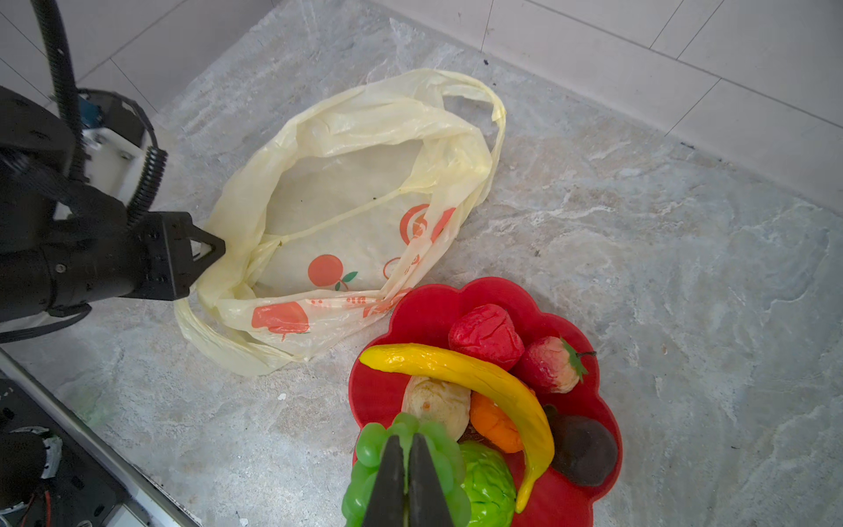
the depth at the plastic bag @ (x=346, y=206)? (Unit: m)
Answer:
0.411 metres
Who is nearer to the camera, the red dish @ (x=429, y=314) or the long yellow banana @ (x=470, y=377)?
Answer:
The long yellow banana
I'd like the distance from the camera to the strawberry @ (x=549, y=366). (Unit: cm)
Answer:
28.2 centimetres
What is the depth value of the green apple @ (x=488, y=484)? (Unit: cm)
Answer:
24.8 centimetres
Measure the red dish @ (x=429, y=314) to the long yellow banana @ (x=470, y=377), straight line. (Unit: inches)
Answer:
3.5 inches
